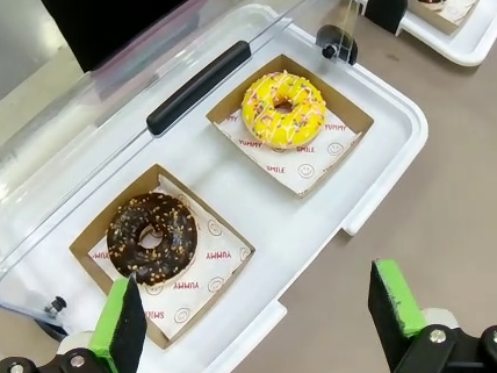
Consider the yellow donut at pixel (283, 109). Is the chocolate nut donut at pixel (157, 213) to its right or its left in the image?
left
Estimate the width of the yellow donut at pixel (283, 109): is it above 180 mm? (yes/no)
no
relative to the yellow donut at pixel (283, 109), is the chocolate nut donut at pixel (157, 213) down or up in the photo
down
